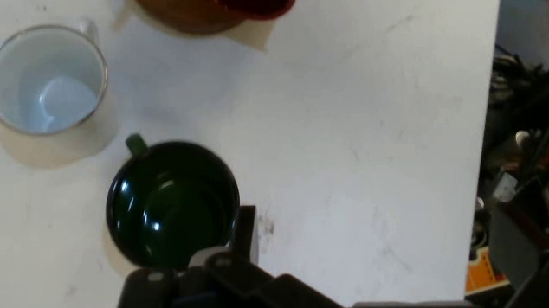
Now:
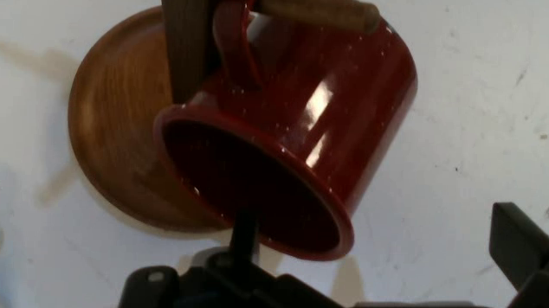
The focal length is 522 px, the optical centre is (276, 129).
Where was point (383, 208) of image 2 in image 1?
[324, 2]
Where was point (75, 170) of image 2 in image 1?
[130, 8]
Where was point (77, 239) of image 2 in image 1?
[141, 45]
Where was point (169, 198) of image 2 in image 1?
[191, 12]
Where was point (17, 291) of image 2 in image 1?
[114, 77]
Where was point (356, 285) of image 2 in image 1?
[313, 47]
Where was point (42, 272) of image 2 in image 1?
[126, 65]
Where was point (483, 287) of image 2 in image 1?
[390, 37]
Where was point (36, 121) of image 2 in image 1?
out of view
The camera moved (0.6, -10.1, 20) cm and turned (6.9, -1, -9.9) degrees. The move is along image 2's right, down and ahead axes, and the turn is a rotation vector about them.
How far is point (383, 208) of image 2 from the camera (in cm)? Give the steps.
Match in image 1: (324, 2)
Lens distortion: small
With the camera's turn undone = (324, 2) rotated by (-6.9, 1, 9.9) degrees = (347, 77)
Disparity in y = 77 − 208 = -131 px
Pixels from centre = 77 − 129 = -52 px
Depth = (focal length × move down − pixels from centre × move ahead) ÷ disparity = (522 × (-10.1) − (-52) × 20) ÷ (-131) = (-5272.2 − (-1040)) ÷ (-131) = -4232.2 ÷ (-131) = 32.3 cm
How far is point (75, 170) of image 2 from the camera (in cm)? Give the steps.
Match in image 1: (130, 8)
Lens distortion: small
With the camera's turn undone = (130, 8) rotated by (-6.9, 1, 9.9) degrees = (160, 51)
Disparity in y = 51 − 170 = -119 px
Pixels from centre = 51 − 129 = -78 px
Depth = (focal length × move down − pixels from centre × move ahead) ÷ disparity = (522 × (-10.1) − (-78) × 20) ÷ (-119) = (-5272.2 − (-1560)) ÷ (-119) = -3712.2 ÷ (-119) = 31.2 cm
